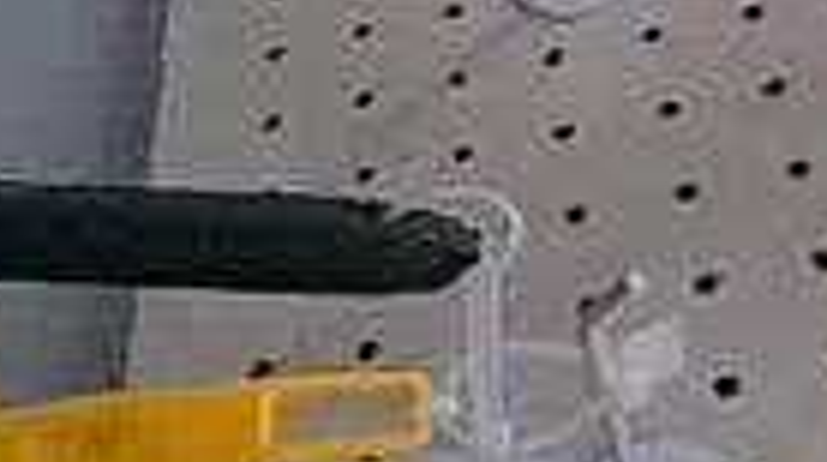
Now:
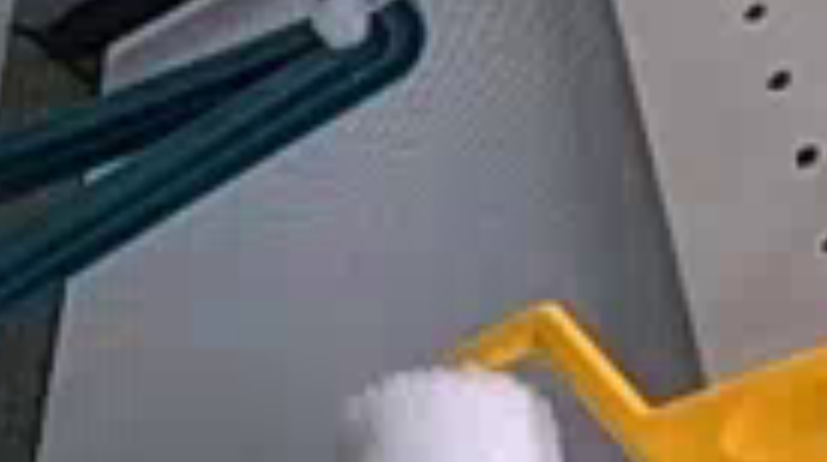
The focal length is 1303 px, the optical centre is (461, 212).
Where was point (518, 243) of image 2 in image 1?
hidden
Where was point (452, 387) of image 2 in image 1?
out of view
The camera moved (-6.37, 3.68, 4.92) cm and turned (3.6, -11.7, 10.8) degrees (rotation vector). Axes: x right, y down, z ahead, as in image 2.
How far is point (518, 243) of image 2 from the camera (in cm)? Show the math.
Match in image 1: hidden, so can't triangulate
Estimated depth ≈ 40.5 cm
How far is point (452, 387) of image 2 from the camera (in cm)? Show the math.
Match in image 1: out of view, so can't triangulate
Estimated depth ≈ 23.1 cm
